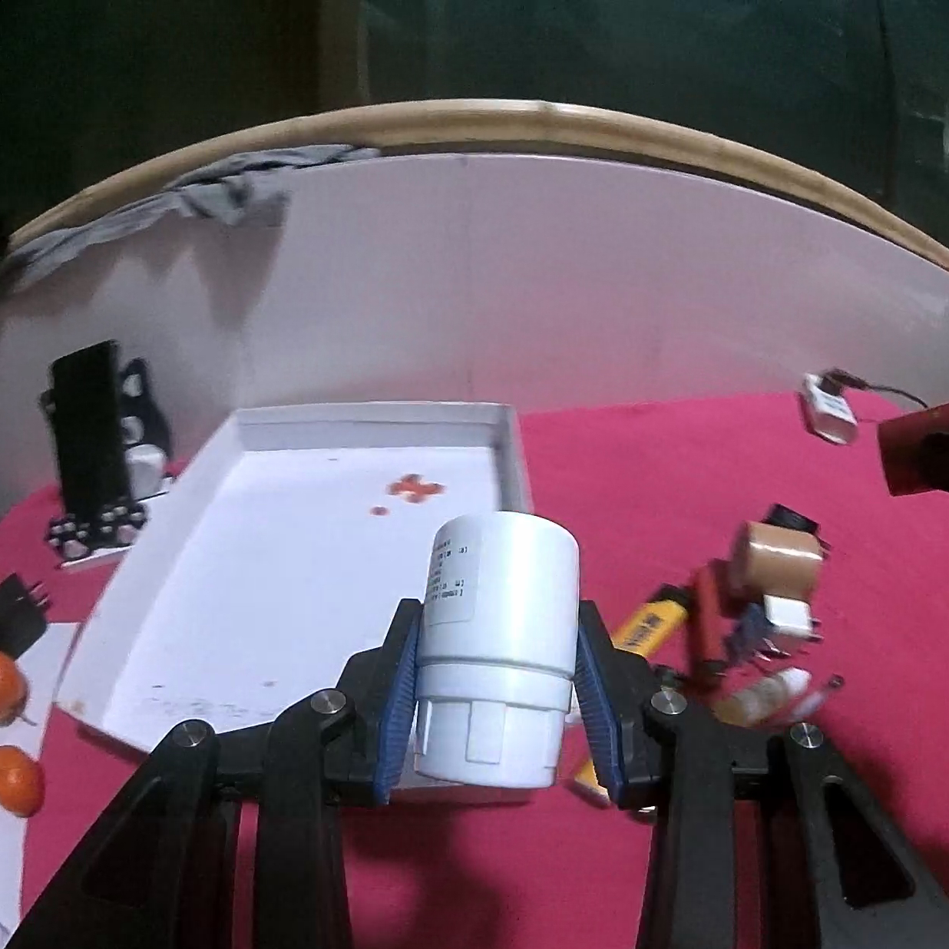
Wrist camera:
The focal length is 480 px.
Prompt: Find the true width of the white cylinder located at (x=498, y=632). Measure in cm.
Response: 3.3

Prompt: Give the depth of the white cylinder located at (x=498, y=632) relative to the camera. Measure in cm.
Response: 9.1

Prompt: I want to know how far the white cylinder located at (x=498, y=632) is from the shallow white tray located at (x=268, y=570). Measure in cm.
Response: 24.7

